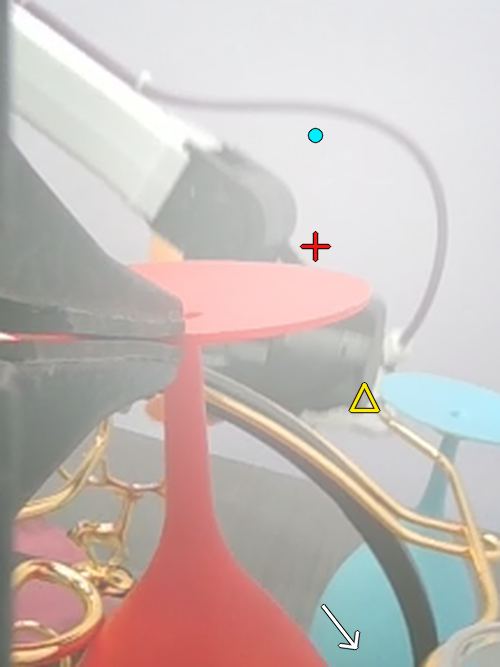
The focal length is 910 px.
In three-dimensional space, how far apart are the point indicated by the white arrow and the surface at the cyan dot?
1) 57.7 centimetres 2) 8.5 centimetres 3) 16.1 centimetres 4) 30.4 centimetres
1) 57.7 centimetres
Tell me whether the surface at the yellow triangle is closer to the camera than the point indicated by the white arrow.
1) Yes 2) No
2) No
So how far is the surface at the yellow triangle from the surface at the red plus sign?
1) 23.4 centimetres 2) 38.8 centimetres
2) 38.8 centimetres
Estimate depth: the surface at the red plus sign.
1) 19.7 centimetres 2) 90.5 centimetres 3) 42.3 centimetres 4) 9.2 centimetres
2) 90.5 centimetres
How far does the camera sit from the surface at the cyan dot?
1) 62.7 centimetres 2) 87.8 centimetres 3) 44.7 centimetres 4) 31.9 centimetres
2) 87.8 centimetres
